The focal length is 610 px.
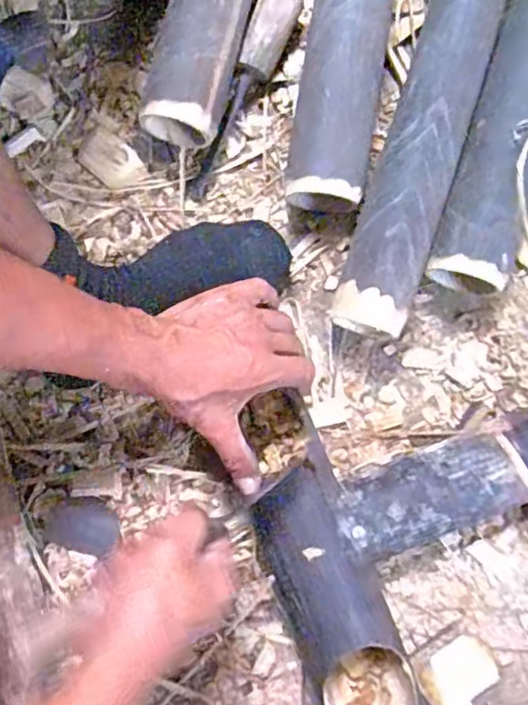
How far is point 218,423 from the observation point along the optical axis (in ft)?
1.508

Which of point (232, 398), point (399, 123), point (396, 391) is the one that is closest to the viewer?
point (232, 398)

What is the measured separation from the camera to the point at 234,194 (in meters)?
0.564

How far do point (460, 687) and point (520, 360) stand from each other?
282 millimetres

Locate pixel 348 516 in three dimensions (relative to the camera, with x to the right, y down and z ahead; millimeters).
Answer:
(62, 125, 503)

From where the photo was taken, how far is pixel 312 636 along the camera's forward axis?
20.02 inches

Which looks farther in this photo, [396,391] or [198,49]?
[396,391]

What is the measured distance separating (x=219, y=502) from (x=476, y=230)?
0.319 metres

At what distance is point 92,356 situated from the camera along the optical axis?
387mm

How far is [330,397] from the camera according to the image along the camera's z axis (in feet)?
1.856

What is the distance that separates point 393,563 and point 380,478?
0.103m

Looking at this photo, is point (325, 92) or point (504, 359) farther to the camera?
point (504, 359)

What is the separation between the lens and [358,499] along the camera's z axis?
1.664 ft

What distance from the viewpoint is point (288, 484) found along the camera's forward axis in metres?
0.511

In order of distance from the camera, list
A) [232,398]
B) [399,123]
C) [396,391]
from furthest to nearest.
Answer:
[396,391], [399,123], [232,398]

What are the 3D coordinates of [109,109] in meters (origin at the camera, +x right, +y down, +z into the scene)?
(-0.150, -0.235, 0.553)

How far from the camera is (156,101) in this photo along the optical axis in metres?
0.489

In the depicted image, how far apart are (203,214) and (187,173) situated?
42 millimetres

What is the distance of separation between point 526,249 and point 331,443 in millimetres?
242

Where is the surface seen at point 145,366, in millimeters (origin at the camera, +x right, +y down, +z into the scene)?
(-83, 8, 416)

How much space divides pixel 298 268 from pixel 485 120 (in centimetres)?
20.2

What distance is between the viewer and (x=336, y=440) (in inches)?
22.31

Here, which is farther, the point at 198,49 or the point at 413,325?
the point at 413,325
